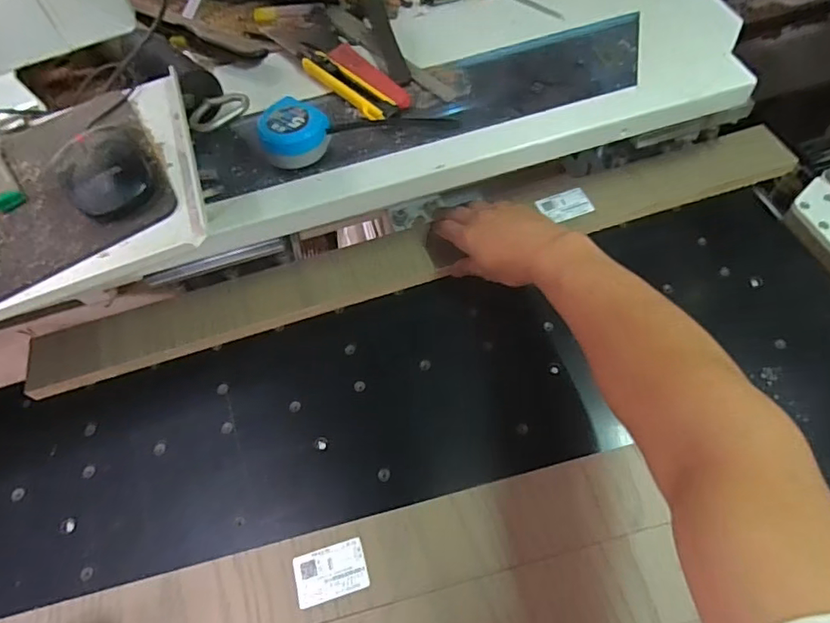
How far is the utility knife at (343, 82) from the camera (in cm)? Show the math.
Edges: (305, 56), (386, 118)
Physical span across the view: about 11.1 cm
Apparent span = sqrt((386 - 305)^2 + (118 - 56)^2) = 102 px
Focal length: about 530 px
Distance = focal length * physical span / apparent span = 530 * 11.1 / 102 = 57.7 cm
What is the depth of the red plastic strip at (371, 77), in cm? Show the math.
Edges: (334, 48), (409, 107)
Physical span across the view: about 10.5 cm
Apparent span = sqrt((409 - 334)^2 + (107 - 48)^2) = 95 px
Distance = focal length * physical span / apparent span = 530 * 10.5 / 95 = 58.6 cm
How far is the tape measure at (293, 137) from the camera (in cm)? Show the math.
Edges: (257, 133), (329, 133)
Physical span across the view: about 7.3 cm
Apparent span = 329 - 257 = 72 px
Distance = focal length * physical span / apparent span = 530 * 7.3 / 72 = 53.7 cm
